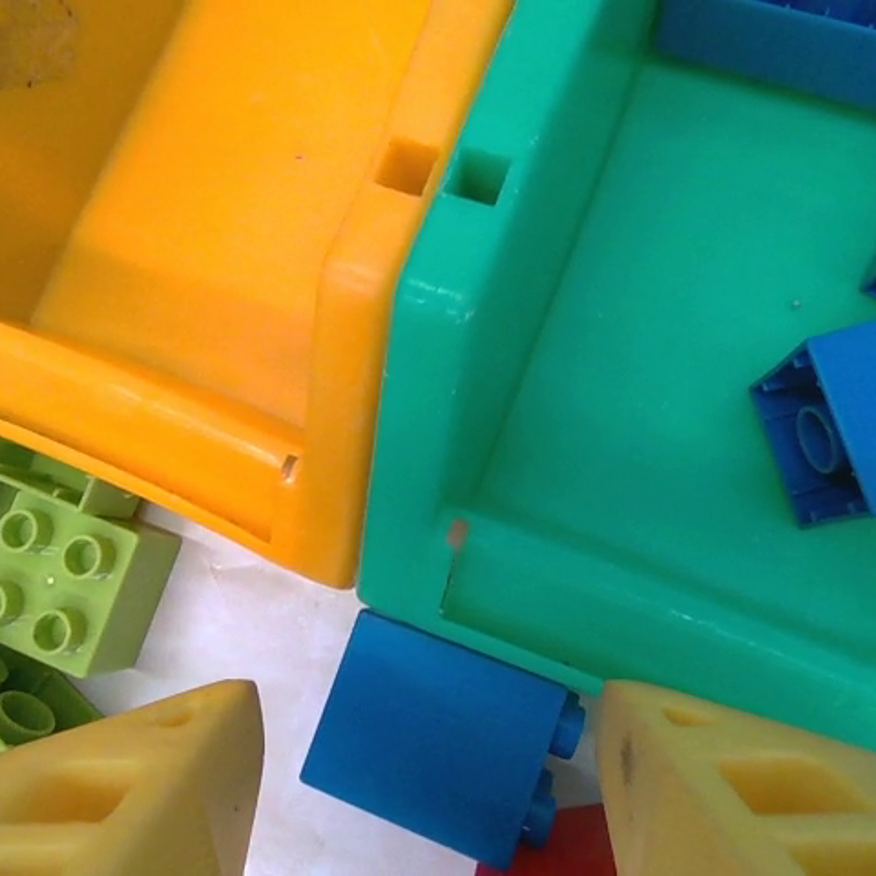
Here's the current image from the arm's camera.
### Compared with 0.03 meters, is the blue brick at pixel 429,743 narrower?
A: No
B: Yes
A: No

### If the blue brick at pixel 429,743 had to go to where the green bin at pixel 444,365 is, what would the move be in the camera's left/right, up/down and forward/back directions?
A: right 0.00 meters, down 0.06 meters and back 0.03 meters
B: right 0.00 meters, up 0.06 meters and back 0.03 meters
B: right 0.00 meters, up 0.06 meters and back 0.03 meters

